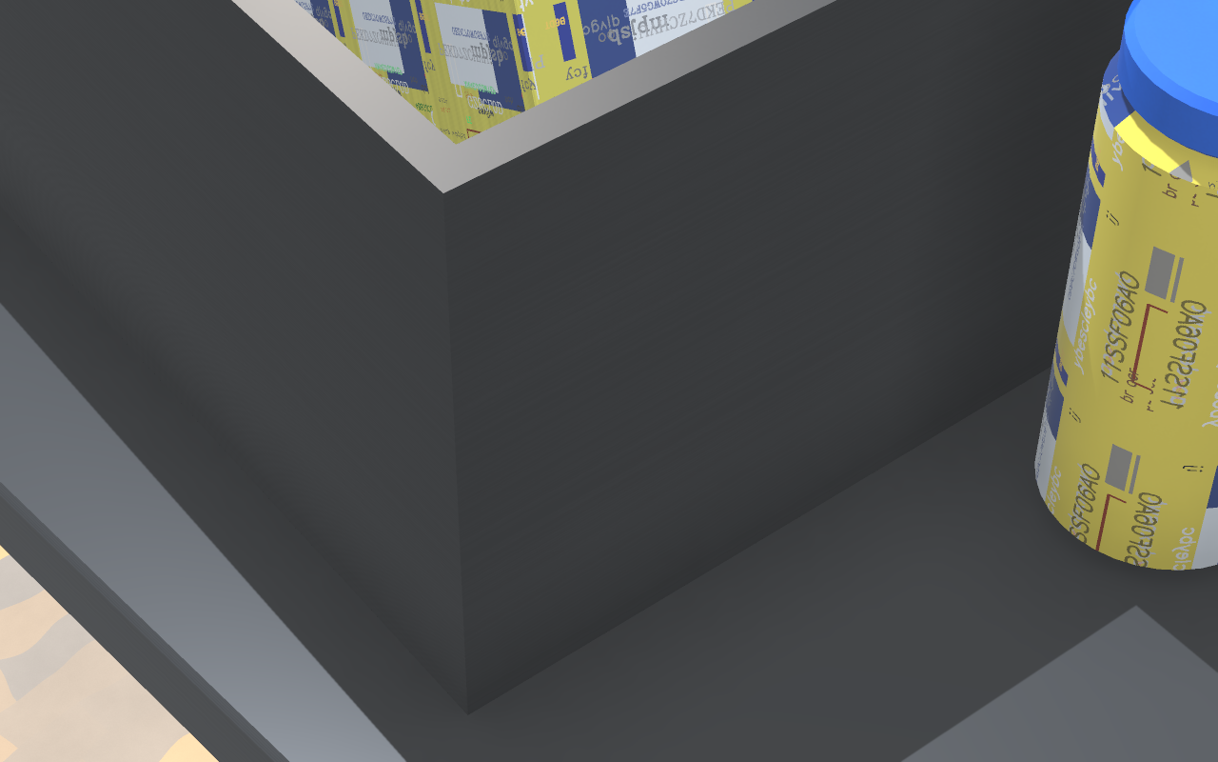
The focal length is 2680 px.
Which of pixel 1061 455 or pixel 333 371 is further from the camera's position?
pixel 1061 455

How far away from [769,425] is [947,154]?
0.080 meters

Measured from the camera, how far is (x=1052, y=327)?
2.400 feet

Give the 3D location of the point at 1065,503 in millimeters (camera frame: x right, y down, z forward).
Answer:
(117, 31, 689)

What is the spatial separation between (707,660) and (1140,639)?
0.360ft

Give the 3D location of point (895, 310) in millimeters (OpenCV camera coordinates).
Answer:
(72, -18, 674)

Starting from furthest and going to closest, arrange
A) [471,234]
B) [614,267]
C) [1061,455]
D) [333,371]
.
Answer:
[1061,455], [333,371], [614,267], [471,234]

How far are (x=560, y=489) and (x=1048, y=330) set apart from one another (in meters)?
0.172

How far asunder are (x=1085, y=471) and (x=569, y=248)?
0.172 m

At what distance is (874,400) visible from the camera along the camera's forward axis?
69.4 centimetres

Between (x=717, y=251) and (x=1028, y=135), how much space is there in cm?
10.2

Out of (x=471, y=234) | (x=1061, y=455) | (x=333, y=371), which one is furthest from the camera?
(x=1061, y=455)

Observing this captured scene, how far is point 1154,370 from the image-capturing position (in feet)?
2.094

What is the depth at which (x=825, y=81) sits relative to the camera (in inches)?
23.50

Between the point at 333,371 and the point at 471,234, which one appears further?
the point at 333,371

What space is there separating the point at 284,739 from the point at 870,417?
17.2 centimetres

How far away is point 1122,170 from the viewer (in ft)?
2.007

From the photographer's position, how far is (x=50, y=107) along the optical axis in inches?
27.95

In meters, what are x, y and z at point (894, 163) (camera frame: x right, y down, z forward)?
(0.068, -0.051, 0.634)

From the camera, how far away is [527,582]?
0.640 meters

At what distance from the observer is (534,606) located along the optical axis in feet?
2.125

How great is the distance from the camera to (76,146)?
2.320ft
